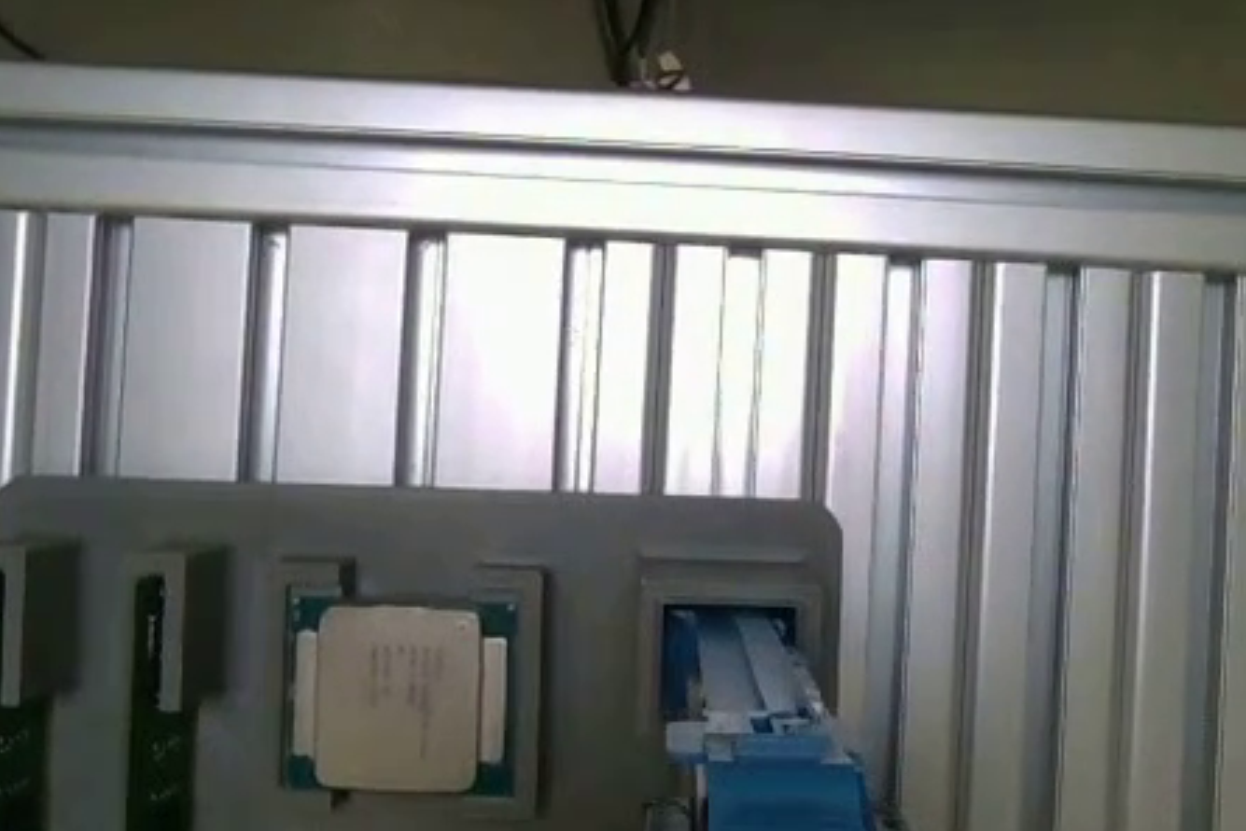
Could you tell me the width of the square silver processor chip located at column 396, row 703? 3.7cm
